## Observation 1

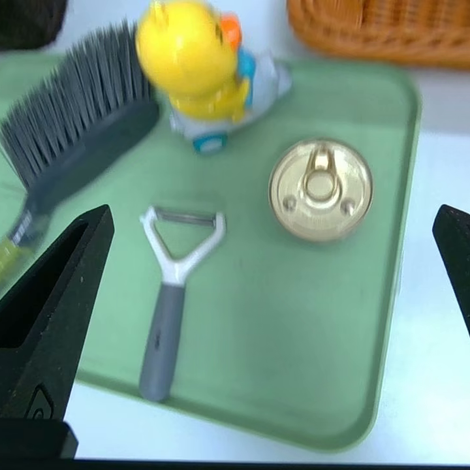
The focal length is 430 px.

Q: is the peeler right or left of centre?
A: left
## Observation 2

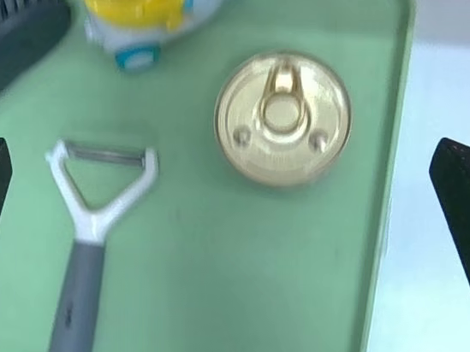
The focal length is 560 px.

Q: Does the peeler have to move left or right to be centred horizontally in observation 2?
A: right
